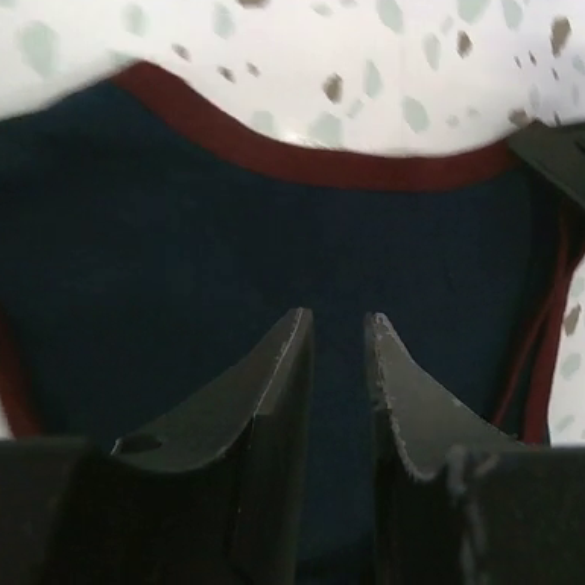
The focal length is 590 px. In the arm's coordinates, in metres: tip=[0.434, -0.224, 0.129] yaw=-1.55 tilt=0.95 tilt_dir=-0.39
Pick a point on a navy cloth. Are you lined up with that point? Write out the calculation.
Navy cloth: at (139, 259)
Spot straight below the gripper: (216, 284)
Offset right in the image ≈ -0.030 m
Offset up in the image ≈ 0.012 m
Image right, in the arm's axes = (cos(yaw), sin(yaw)) = (cos(-1.55), sin(-1.55)) = (0.021, -1.000)
Image up, in the arm's axes = (-sin(yaw), cos(yaw)) = (1.000, 0.021)
Move = offset right * image right + offset up * image up = -0.030 * (0.021, -1.000) + 0.012 * (1.000, 0.021) = (0.011, 0.030) m
New position = tip + move = (0.434, -0.224) + (0.011, 0.030) = (0.445, -0.194) m
Distance to move = sqrt(0.011^2 + 0.030^2) = 0.032 m
Lined up (within 0.02 m)? 0.032 >= 0.02, so no
